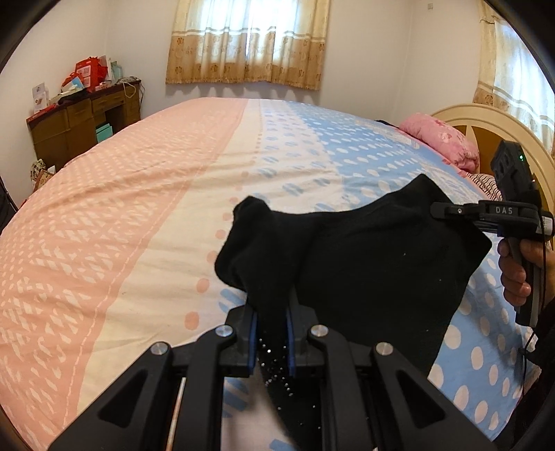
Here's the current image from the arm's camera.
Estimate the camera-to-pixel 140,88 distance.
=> 153.8 centimetres
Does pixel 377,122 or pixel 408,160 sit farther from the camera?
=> Pixel 377,122
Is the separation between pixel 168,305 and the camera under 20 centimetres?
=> Yes
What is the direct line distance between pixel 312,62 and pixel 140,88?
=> 179.8 centimetres
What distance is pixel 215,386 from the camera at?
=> 4.9 centimetres
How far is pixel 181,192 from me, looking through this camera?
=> 25.0 centimetres
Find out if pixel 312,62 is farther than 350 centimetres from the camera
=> No
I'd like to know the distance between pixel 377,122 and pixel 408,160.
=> 87.6 centimetres
